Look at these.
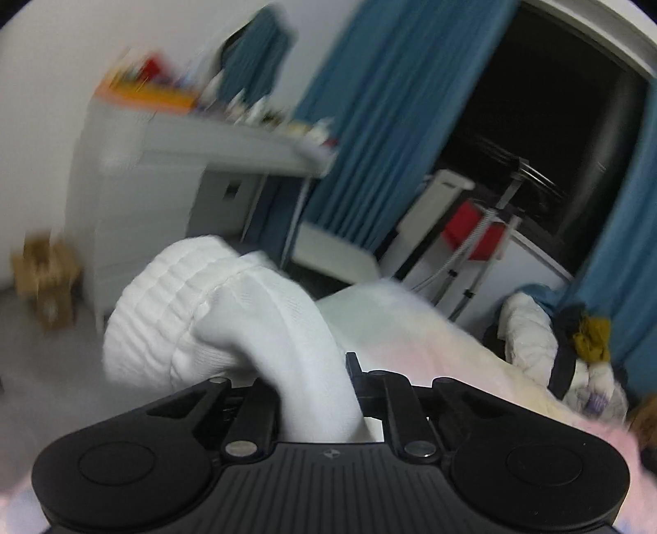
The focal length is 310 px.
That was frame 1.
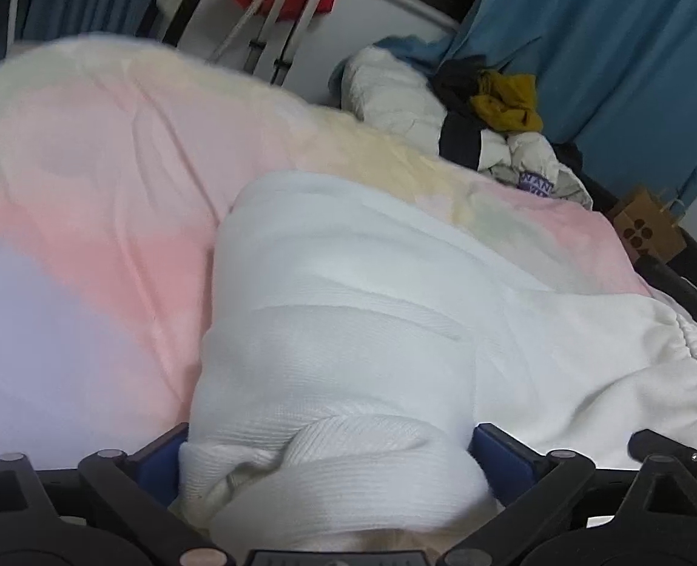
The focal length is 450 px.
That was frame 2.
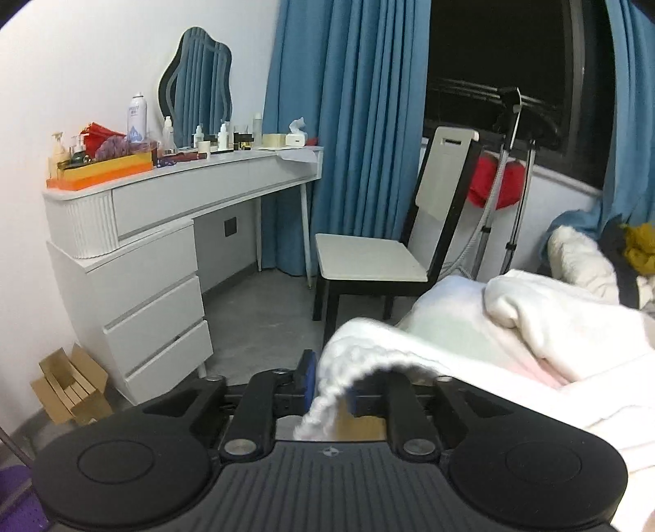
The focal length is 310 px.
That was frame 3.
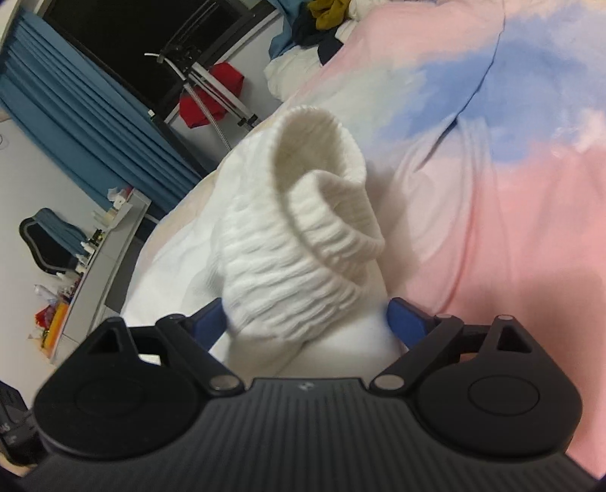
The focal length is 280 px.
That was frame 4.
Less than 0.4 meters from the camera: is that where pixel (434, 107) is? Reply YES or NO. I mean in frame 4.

YES

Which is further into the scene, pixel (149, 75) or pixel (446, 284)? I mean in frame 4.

pixel (149, 75)

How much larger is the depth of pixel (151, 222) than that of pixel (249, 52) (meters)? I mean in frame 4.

0.65

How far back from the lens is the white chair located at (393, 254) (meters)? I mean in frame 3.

1.26

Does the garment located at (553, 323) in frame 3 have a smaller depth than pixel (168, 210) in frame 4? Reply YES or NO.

YES

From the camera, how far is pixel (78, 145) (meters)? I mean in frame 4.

1.47

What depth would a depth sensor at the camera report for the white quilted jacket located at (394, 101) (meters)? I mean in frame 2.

1.10

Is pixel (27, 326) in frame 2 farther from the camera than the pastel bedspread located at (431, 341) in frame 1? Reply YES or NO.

NO

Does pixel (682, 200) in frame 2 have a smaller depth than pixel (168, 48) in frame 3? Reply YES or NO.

NO

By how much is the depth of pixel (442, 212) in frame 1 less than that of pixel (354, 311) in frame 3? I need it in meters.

0.50

